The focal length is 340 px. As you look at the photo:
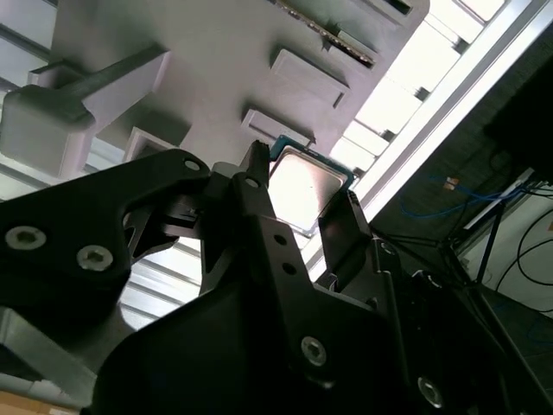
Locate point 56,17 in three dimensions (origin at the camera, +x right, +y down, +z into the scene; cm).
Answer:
(-15.0, -12.9, 23.1)

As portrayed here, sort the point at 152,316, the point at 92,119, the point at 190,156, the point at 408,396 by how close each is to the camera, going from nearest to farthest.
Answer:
the point at 408,396
the point at 190,156
the point at 92,119
the point at 152,316

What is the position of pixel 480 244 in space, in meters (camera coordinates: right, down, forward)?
(0.739, 0.139, 1.221)

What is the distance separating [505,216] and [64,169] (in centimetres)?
136.6

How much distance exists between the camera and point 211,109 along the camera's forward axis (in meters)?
0.26

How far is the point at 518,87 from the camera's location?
107.2 cm

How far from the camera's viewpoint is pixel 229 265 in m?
0.09

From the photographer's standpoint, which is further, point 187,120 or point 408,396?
point 187,120

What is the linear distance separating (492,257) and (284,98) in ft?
4.39

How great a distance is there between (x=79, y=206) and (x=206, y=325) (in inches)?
1.50

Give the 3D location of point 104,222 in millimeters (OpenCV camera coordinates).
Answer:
(-37, 4, 73)

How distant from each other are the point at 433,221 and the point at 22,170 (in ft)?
4.49

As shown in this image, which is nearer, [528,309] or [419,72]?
[419,72]

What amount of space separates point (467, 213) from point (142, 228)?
1.46 m

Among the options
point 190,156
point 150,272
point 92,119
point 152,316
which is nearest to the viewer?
point 190,156

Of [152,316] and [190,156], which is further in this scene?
[152,316]

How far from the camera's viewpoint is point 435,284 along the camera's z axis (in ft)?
0.37

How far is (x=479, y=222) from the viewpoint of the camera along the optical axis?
3.935 ft

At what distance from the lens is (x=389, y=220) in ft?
4.50

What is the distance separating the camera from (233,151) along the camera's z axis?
0.926 ft

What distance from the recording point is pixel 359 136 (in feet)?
0.92

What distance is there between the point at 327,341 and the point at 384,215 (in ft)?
4.46

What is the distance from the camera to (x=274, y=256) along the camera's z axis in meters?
0.08
